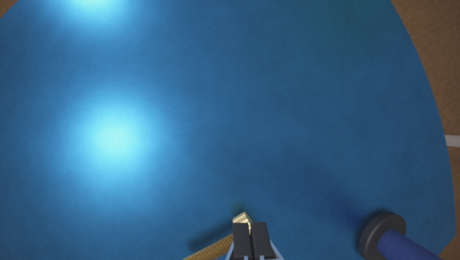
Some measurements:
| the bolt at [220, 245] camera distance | 10 in. |
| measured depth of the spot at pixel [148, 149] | 11 in. |
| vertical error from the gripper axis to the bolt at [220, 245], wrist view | 4 in down. |
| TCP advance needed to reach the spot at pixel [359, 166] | 6 in. |
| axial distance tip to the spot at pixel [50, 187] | 5 in. |
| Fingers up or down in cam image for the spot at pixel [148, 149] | Up. |
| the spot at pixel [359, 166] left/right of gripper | Right. |
